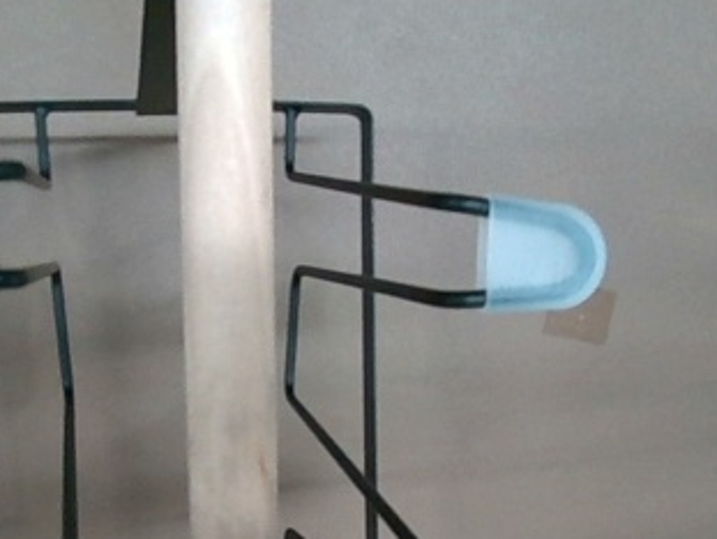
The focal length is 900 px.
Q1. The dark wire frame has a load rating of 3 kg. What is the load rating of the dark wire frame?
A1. 3 kg

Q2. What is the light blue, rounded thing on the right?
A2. It looks like a translucent cap or cover fitted over the end of a bent wire loop.

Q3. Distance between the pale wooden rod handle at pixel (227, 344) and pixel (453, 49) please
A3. Roughly 10.3 inches in a straight line.

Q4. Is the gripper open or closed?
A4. Can't tell; no gripper clearly visible

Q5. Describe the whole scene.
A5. A dark wire frame with bent arms is seen against a plain greyish surface, with a pale wooden bar running from top to bottom in front of it. One wire loop on the right ends in a light blue cover. A small brownish patch is on the surface just below that cover.

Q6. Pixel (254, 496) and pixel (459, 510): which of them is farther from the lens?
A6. Pixel (459, 510) is further.

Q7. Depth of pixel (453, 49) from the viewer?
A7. Looks like 14.3 inches.

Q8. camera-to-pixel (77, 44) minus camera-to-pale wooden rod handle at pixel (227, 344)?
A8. Around 8.0 inches deeper.

